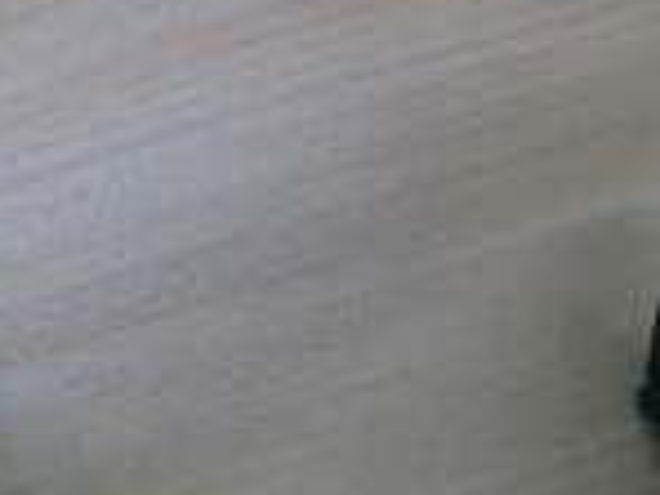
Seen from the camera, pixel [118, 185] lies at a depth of 0.11 metres.
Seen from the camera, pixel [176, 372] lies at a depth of 0.10 metres.
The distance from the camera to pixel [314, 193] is 0.11 metres.
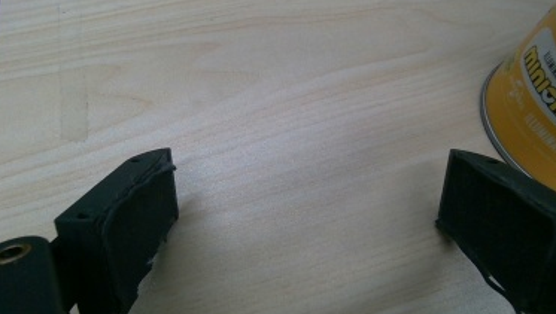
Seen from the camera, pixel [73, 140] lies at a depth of 0.12 metres.
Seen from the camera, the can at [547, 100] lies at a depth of 0.09 metres.
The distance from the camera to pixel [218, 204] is 0.10 metres.
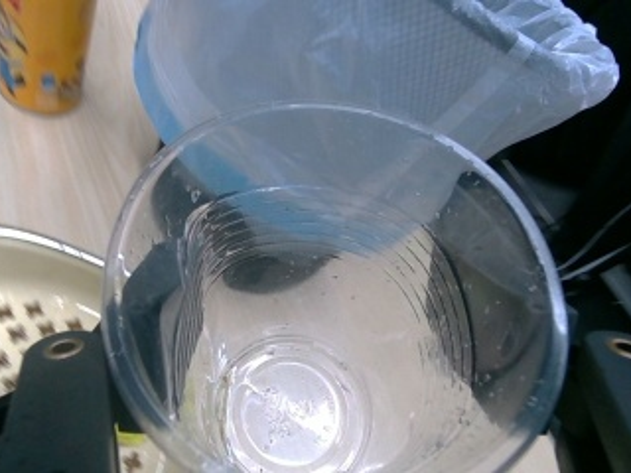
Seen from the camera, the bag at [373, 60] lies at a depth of 0.18 metres.
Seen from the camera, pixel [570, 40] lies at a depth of 0.27 metres.
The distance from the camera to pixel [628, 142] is 1.84 metres.
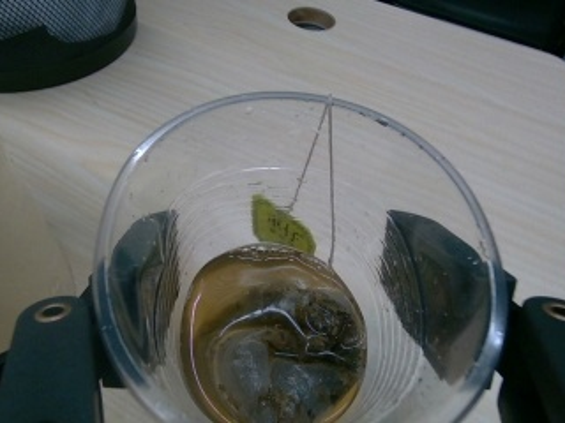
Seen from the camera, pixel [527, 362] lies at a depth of 0.07 metres.
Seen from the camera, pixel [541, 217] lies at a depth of 0.27 metres.
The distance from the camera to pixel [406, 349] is 0.11 metres.
